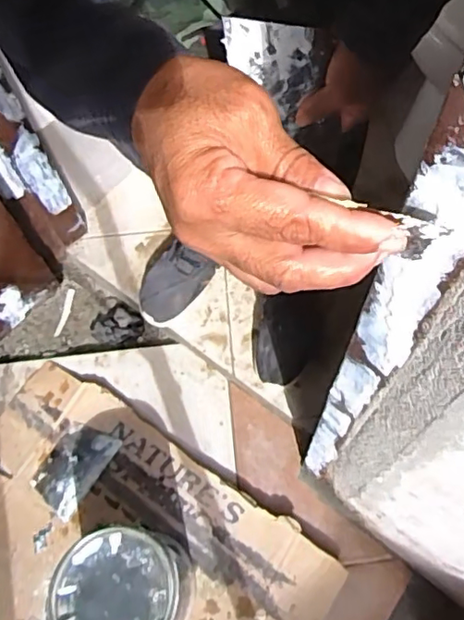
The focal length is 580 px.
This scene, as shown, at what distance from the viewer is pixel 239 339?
1113 mm

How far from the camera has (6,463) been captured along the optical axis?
107.8 cm

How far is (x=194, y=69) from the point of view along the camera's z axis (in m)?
0.244

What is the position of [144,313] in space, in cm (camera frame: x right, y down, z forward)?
(-15.9, 0.2, 109.1)

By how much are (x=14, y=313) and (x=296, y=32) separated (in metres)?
0.840

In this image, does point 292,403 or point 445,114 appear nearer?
point 445,114

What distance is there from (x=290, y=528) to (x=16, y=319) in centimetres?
63.7

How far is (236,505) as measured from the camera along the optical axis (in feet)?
3.326

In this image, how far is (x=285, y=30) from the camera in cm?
48.0

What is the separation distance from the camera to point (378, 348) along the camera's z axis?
0.405m

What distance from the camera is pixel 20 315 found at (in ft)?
3.804

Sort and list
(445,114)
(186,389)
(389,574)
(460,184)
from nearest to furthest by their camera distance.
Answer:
(445,114) < (460,184) < (389,574) < (186,389)

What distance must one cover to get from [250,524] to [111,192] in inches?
28.81

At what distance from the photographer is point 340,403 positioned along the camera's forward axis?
1.891 ft

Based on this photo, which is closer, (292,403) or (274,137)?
(274,137)

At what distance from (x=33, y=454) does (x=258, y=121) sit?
973 mm

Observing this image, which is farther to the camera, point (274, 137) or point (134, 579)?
point (134, 579)

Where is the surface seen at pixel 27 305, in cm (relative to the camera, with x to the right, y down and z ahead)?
(-39.1, -1.3, 115.6)

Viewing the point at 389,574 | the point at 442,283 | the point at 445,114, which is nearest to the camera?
the point at 445,114

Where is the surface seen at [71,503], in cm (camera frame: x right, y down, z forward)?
(-26.6, 32.0, 104.2)

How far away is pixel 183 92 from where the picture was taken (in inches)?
9.42

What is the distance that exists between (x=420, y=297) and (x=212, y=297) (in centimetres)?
85.7

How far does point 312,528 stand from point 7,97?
830mm
